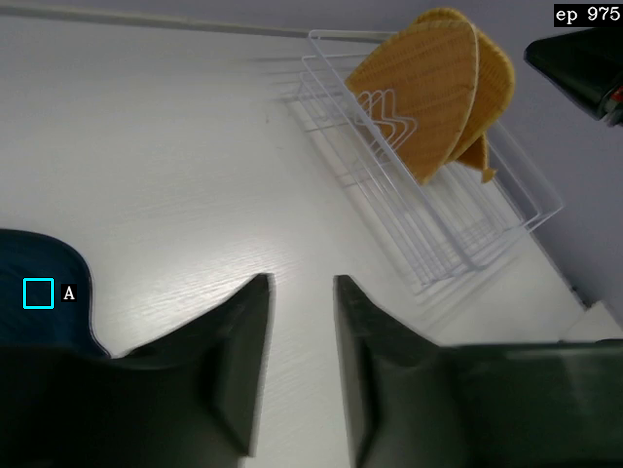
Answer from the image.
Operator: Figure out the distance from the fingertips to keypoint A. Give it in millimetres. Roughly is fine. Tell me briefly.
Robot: About 286 mm straight-line.
